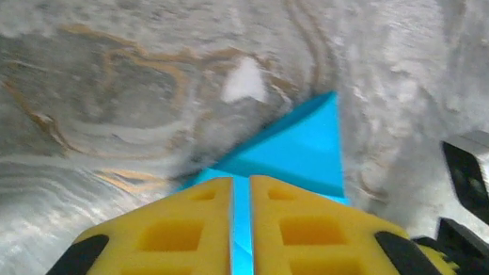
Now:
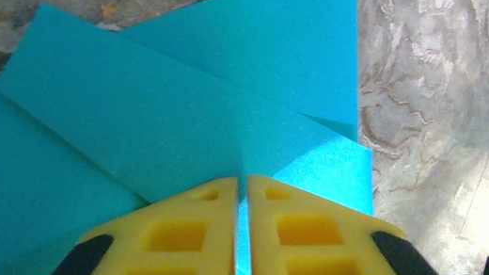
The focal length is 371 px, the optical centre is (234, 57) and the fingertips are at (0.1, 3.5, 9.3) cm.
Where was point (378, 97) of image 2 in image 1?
[367, 164]
